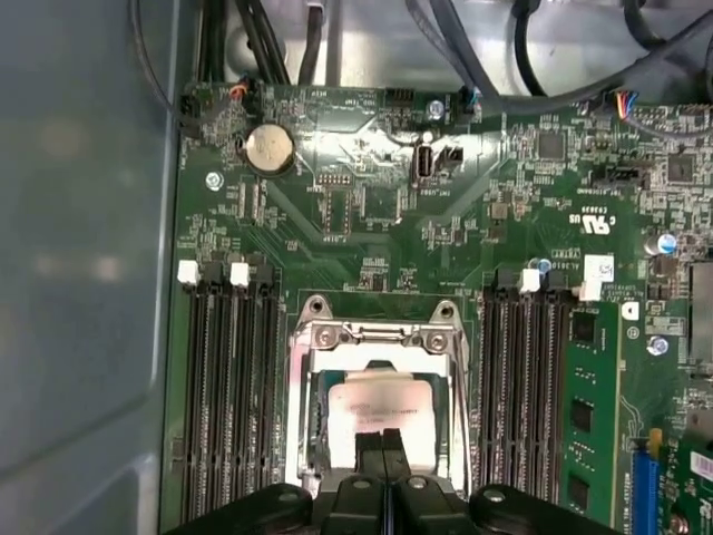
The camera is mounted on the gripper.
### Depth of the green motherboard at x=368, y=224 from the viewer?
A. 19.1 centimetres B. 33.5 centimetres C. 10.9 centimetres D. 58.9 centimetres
A. 19.1 centimetres

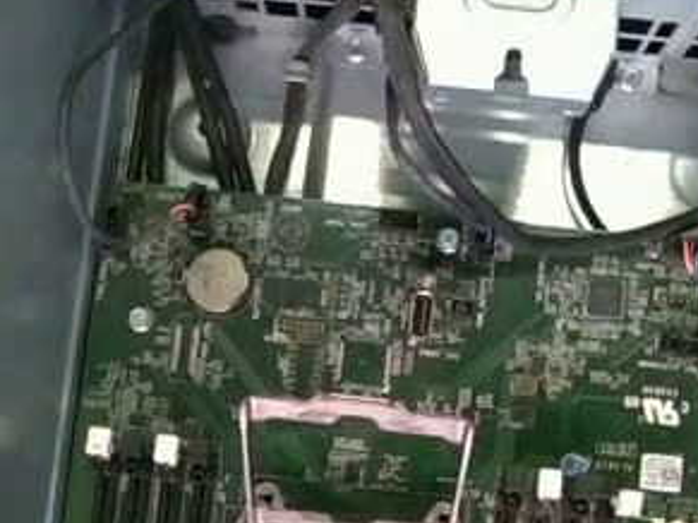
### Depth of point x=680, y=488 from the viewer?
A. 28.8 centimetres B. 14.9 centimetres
A. 28.8 centimetres

